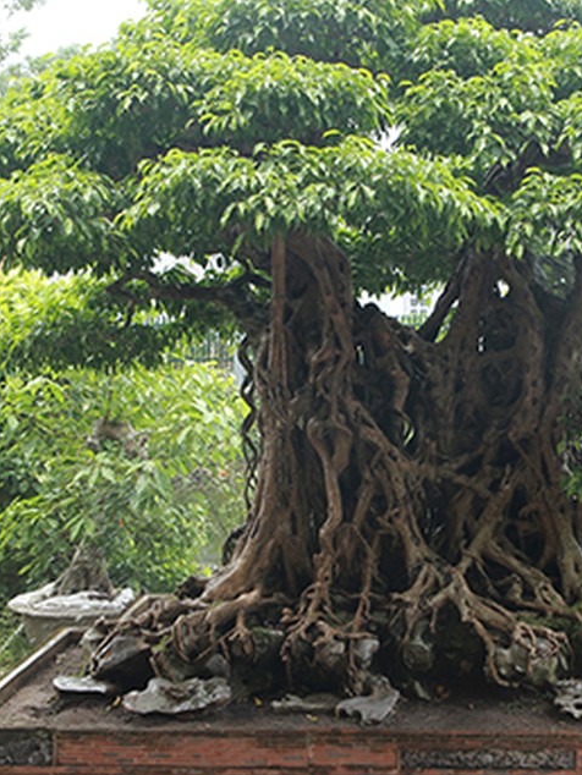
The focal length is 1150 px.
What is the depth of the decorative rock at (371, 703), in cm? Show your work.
Opposite edges: (337, 715), (385, 678)
True size: about 24.6 cm
Apparent size = sqrt((385 - 337)^2 + (715 - 678)^2) = 61 px
Distance = focal length * true size / apparent size = 1150 * 24.6 / 61 = 463.8 cm
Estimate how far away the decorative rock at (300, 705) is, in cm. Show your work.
Opposite edges: (269, 704), (340, 700)
True size: about 29.4 cm
Apparent size = sqrt((340 - 269)^2 + (704 - 700)^2) = 71 px
Distance = focal length * true size / apparent size = 1150 * 29.4 / 71 = 476.2 cm
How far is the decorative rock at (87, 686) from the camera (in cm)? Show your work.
Opposite edges: (52, 684), (113, 686)
True size: about 26.6 cm
Apparent size = sqrt((113 - 52)^2 + (686 - 684)^2) = 61 px
Distance = focal length * true size / apparent size = 1150 * 26.6 / 61 = 501.5 cm
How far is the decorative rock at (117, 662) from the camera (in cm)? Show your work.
Opposite edges: (91, 663), (151, 663)
True size: about 26.1 cm
Apparent size = 151 - 91 = 60 px
Distance = focal length * true size / apparent size = 1150 * 26.1 / 60 = 500.2 cm
